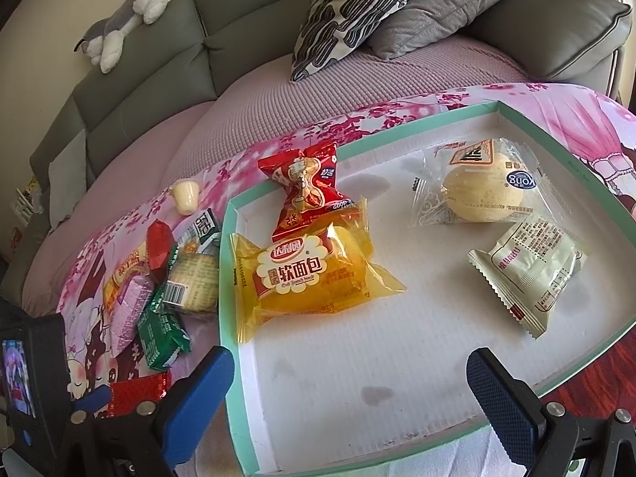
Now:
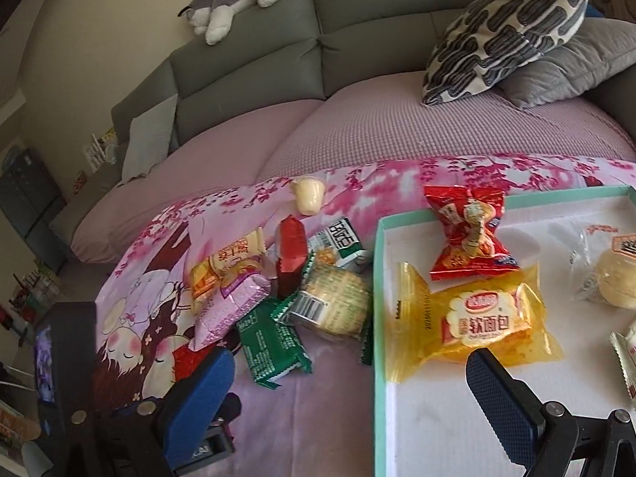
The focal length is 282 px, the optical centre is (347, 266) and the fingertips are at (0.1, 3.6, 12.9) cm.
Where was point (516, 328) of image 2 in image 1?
[331, 268]
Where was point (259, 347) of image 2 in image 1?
[150, 337]
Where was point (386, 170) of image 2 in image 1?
[251, 154]
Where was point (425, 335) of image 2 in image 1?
[251, 293]
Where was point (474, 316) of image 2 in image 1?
[282, 265]
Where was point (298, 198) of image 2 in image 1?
[177, 202]
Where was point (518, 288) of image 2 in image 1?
[328, 227]
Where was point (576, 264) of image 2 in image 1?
[419, 190]
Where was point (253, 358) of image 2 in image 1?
[146, 348]
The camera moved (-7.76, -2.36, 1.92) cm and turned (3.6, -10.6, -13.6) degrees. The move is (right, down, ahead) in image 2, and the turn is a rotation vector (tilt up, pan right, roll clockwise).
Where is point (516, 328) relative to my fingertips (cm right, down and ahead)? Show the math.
Match in image 1: (331, 268)
Lens distortion: too large to triangulate
Estimated depth ≈ 13.7 cm
Right of the camera ≈ 9.6 cm
Down from the camera ≈ 3.5 cm
Offset = (right, down, depth) - fingertips = (9.6, 3.5, 13.7) - (0.1, 3.6, 12.9) = (9.5, -0.1, 0.8) cm
Between the fingers? no
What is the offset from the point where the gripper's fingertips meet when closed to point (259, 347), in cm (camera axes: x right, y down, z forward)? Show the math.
Match in image 1: (150, 337)
Lens distortion: too large to triangulate
Estimated depth ≈ 20.2 cm
Right of the camera ≈ -6.7 cm
Down from the camera ≈ 6.2 cm
Offset = (right, down, depth) - fingertips = (-6.7, 6.2, 20.2) - (0.1, 3.6, 12.9) = (-6.8, 2.6, 7.3) cm
Between the fingers? no
